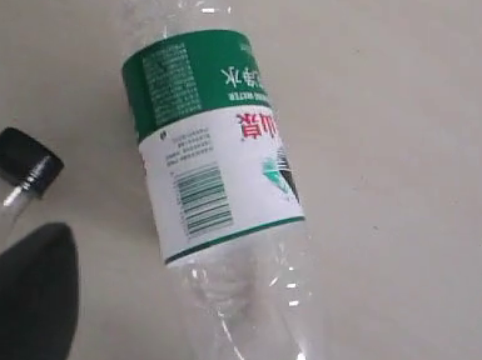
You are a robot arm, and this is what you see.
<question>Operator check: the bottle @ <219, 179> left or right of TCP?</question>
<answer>left</answer>
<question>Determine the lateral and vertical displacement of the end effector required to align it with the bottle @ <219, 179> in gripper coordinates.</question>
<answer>left: 2.9 centimetres, down: 4.2 centimetres</answer>
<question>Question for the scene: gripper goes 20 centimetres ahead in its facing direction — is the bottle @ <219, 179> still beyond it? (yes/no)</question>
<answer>no</answer>
